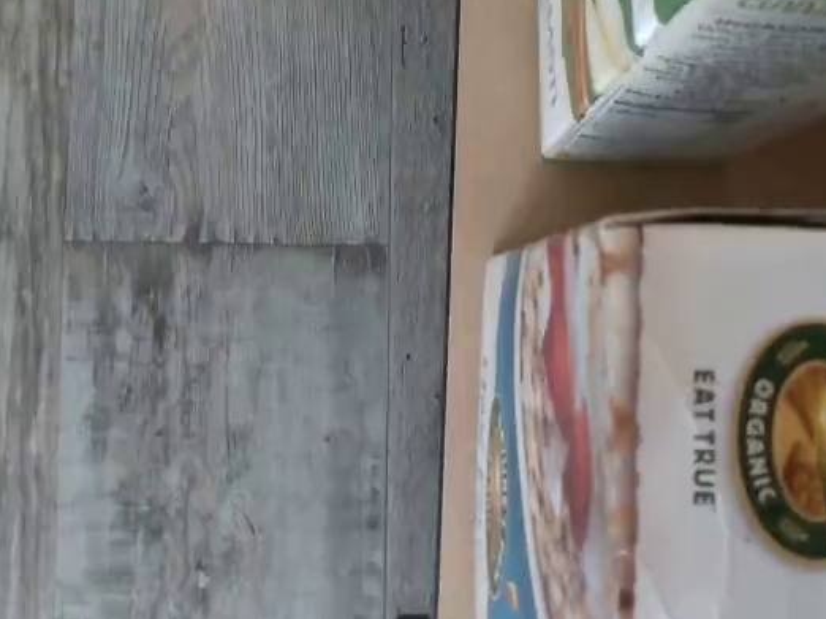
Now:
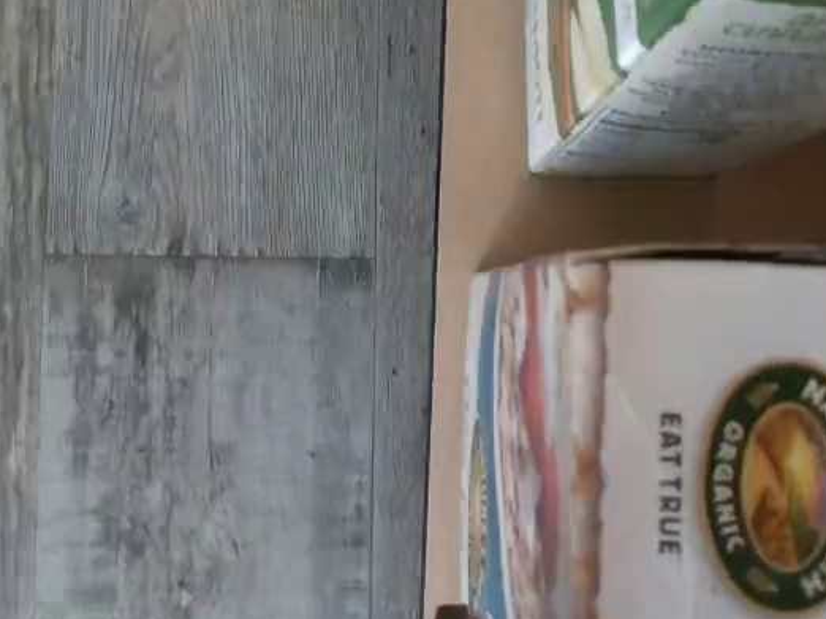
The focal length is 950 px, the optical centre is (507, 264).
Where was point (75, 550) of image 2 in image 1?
[94, 532]
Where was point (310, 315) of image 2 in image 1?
[325, 302]
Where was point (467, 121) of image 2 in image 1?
[481, 107]
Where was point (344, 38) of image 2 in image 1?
[358, 28]
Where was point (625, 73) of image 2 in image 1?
[641, 50]
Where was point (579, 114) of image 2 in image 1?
[595, 95]
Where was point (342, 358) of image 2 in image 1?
[357, 344]
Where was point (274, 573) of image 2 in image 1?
[290, 556]
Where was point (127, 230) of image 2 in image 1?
[145, 217]
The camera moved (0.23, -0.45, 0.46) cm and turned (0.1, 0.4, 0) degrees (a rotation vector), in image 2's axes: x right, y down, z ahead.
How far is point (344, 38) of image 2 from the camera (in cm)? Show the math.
Match in image 1: (358, 28)
Lens distortion: small
Without the rotation = (358, 28) rotated by (-0.1, -0.4, 0) degrees = (351, 29)
Disparity in y = 29 - 38 = -9 px, too small to triangulate
Depth by eye ≈ 39.8 cm
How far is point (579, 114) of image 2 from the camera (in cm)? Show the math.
Match in image 1: (595, 95)
Lens distortion: small
Without the rotation = (595, 95) rotated by (-0.1, -0.4, 0) degrees = (588, 97)
Disparity in y = 97 - 114 = -17 px
Pixels from centre = 97 - 264 = -167 px
Depth = (focal length * move down - pixels from centre * move ahead) / disparity = (950 * (-0.45) - (-167) * 0.46) / (-17) = (-427.5 - (-76.82)) / (-17) = -350.68 / (-17) = 20.6 cm
